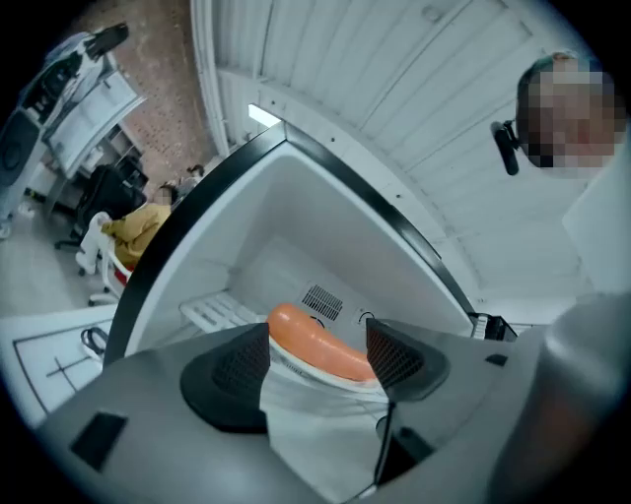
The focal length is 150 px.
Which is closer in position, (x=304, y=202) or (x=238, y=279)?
(x=304, y=202)

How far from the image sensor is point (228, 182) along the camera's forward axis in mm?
92

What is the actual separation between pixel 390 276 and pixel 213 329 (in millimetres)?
204

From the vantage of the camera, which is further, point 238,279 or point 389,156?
point 389,156

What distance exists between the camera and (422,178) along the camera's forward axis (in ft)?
4.790

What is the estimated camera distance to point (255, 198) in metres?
0.121

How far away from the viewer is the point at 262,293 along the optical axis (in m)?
0.273

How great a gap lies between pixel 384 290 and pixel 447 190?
1977mm

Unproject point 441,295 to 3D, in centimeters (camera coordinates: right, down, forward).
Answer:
(15.5, 5.8, 14.9)

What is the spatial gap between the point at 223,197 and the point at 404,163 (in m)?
1.992

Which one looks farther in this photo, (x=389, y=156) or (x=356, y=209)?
(x=389, y=156)

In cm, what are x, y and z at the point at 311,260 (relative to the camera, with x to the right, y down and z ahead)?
(-1.1, 2.2, 30.6)

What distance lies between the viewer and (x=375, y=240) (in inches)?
5.55

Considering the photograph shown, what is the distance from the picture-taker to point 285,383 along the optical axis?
0.254m

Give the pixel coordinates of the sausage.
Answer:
(315,345)

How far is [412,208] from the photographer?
1856 mm

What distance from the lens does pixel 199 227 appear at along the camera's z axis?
8.3 centimetres

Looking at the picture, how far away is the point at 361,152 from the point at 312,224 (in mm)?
1712
